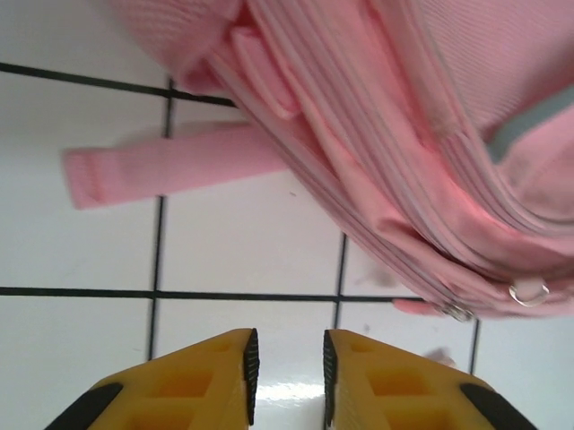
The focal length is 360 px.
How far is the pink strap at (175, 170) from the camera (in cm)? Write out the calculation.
Actual size ≈ 2.5 cm
Edge pixels: (169, 138), (179, 189)
Apparent size = √((179 - 169)² + (189 - 138)²) = 52 px
Distance = focal length · actual size / apparent size = 360 · 2.5 / 52 = 17.3 cm
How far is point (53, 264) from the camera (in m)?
0.17
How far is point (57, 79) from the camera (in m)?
0.16
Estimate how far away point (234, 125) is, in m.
0.18
